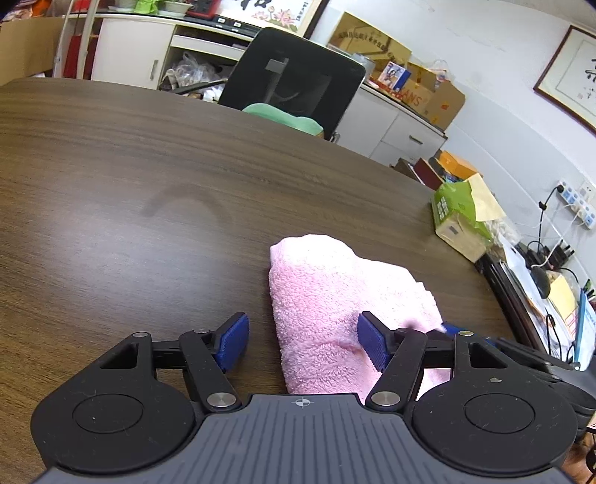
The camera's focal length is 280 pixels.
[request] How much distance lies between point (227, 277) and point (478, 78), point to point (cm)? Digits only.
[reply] 187.3
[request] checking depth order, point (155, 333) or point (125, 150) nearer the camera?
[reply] point (155, 333)
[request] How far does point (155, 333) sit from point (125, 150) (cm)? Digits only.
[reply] 18.7
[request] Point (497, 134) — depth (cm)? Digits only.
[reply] 111.9
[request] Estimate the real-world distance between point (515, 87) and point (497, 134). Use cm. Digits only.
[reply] 32.9
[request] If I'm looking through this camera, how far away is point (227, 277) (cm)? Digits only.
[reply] 17.9
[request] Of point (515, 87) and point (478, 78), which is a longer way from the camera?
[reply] point (478, 78)
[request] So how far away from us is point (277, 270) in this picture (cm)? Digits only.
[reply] 17.6
